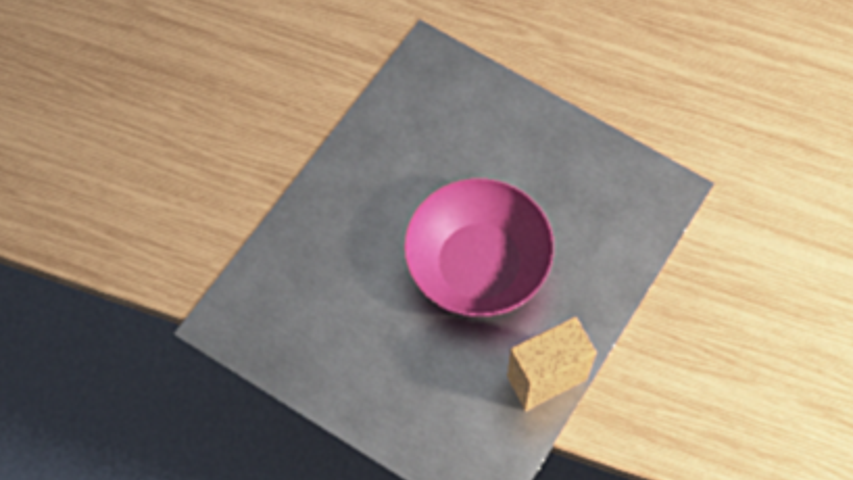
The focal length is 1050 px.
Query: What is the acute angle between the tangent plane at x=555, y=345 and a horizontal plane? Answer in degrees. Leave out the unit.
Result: 0
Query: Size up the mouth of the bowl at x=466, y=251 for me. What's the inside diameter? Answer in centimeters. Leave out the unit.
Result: 14.0
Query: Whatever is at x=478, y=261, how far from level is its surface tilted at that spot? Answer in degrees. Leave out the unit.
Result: 0
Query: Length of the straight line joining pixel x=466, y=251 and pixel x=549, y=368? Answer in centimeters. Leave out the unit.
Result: 18.2
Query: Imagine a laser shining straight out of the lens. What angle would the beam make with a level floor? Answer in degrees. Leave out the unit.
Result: 66
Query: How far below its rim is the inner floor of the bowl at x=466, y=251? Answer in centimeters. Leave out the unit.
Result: 3.7
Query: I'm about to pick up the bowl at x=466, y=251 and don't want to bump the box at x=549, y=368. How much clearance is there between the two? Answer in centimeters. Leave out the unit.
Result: 4.6
